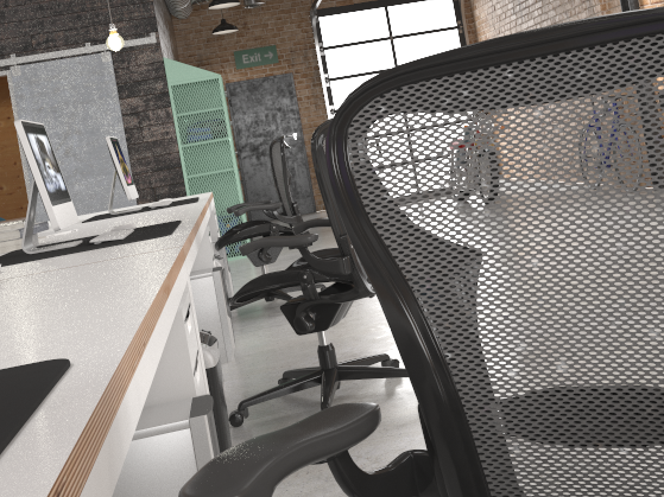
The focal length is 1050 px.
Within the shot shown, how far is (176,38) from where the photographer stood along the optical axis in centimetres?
1528

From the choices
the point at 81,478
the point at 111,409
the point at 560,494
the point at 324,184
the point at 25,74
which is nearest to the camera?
the point at 81,478

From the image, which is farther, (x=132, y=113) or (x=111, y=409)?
(x=132, y=113)

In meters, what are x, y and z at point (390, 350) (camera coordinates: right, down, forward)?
(0.27, 0.46, 4.92)

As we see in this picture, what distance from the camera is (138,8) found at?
10.3 m

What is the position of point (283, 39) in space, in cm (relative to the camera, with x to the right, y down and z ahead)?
(-73, -309, 1543)

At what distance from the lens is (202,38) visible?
1532 centimetres

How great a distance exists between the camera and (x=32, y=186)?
3968 millimetres

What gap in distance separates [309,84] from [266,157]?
1.25m

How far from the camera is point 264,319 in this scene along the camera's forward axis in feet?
21.4

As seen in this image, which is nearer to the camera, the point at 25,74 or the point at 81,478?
the point at 81,478

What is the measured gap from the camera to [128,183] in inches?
264

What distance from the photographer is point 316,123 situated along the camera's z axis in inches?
613

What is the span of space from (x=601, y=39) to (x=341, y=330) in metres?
4.56

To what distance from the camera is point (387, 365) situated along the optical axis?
444 cm

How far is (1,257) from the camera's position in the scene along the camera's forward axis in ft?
13.3

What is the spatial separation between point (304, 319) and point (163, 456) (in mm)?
1640

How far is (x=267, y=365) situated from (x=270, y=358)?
0.16m

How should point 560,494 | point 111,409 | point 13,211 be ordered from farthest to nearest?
point 13,211 > point 560,494 > point 111,409

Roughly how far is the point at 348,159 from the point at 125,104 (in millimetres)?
9345

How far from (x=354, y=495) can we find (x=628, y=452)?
33cm

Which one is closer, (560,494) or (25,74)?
(560,494)

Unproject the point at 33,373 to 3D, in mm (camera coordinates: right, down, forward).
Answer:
(-363, 149, 1347)
